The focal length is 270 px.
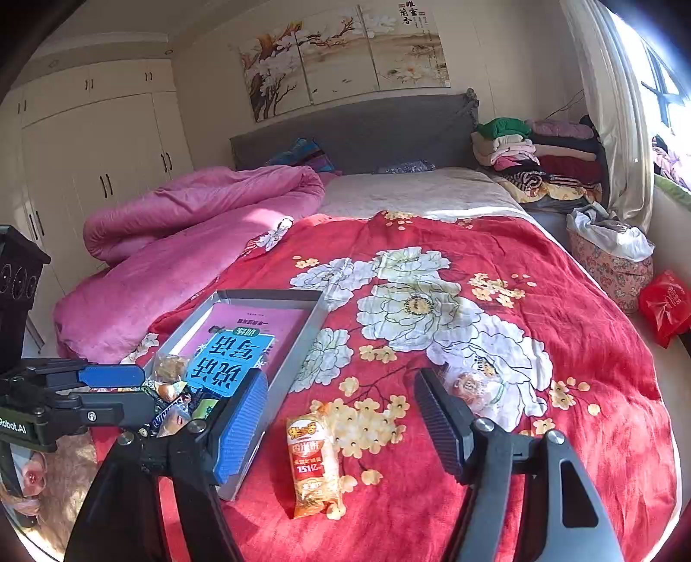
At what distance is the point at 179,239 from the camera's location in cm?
65.3

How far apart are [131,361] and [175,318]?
13.9 cm

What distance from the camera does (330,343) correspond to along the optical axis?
335 millimetres

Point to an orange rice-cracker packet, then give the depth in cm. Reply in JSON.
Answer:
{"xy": [313, 458], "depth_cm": 18.7}

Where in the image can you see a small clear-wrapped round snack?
(471, 389)

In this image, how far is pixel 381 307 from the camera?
14.59 inches

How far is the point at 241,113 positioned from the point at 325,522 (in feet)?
9.503

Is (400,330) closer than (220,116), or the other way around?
(400,330)

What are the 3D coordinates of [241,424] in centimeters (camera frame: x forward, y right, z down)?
(8.8, -3.8, 4.6)

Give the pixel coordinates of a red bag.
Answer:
[665, 307]

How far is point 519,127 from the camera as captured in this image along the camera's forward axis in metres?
1.094

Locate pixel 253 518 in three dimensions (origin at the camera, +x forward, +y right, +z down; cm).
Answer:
(16.0, -7.6, 18.3)

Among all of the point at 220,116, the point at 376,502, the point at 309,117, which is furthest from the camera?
the point at 220,116

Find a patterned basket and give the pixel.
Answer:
[613, 268]

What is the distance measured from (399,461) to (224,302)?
400 mm

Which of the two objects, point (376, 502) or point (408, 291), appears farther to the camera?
point (408, 291)

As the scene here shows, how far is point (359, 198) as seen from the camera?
1066 mm

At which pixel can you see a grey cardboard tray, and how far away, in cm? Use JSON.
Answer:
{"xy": [302, 346], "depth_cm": 32.0}

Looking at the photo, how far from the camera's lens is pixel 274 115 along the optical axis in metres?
1.947

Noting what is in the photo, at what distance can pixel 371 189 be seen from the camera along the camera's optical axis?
1208 millimetres

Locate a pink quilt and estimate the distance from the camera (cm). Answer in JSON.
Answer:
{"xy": [186, 242], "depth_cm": 62.7}

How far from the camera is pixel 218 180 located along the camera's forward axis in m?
0.868

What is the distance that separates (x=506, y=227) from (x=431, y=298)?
1.122 feet
